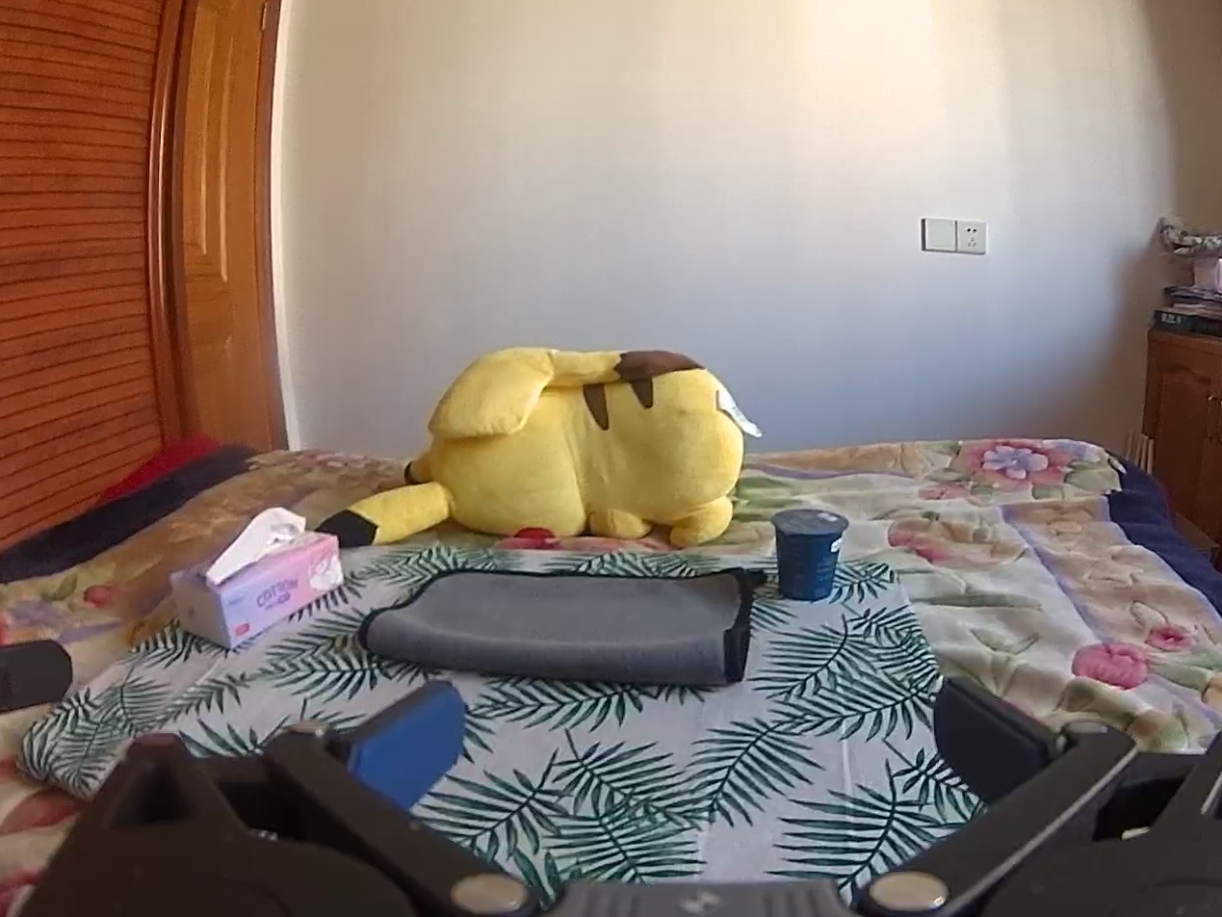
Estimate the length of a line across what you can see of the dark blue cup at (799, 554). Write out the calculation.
True span ≈ 5.2 cm
Edges: (776, 554), (838, 554)
Span in pixels = 838 − 776 = 62 px
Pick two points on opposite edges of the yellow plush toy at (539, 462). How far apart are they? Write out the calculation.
True span ≈ 20.9 cm
Edges: (539, 349), (539, 527)
Span in pixels = 527 − 349 = 178 px
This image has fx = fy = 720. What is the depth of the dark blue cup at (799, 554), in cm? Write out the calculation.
Depth = focal length × true span ÷ span in pixels = 720 × 5.2 ÷ 62 = 60.4 cm
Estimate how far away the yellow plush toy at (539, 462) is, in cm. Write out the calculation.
Depth = focal length × true span ÷ span in pixels = 720 × 20.9 ÷ 178 = 84.5 cm
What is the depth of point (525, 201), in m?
1.658
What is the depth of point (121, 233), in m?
0.726
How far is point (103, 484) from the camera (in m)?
0.750
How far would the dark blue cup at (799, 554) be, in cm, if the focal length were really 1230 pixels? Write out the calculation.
Depth = focal length × true span ÷ span in pixels = 1230 × 5.2 ÷ 62 = 103.2 cm
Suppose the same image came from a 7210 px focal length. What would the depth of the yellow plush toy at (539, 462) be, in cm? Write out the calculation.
Depth = focal length × true span ÷ span in pixels = 7210 × 20.9 ÷ 178 = 846.6 cm
